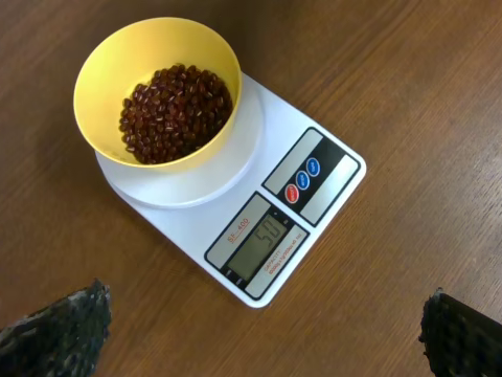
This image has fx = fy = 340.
Relative to my gripper, is the bowl near (156, 43) on the left or the right?
A: left B: right
A

Relative to my fingertips, how far to the side is the display near (260, 244)?
left 0.8 centimeters

how far till the fingertips are even with the bowl near (156, 43)
A: 22.0 centimeters B: 47.8 centimeters
A

How far does the TCP still need to travel forward to reach the level of the display near (260, 244)?
A: 7.4 centimeters B: 15.3 centimeters
B

If I wanted my jaws lined up with the white scale near (244, 209), how far would I slide sideways?
A: left 2.2 centimeters B: right 2.2 centimeters
A

by how far is the bowl near (156, 43) above or below the gripper axis in the wrist cam image
A: up 5.8 centimeters B: down 5.8 centimeters
A

how far in front of the tool tip is the white scale near (244, 209), along the approach
A: 41.5 centimeters B: 16.8 centimeters C: 10.7 centimeters D: 26.4 centimeters
B

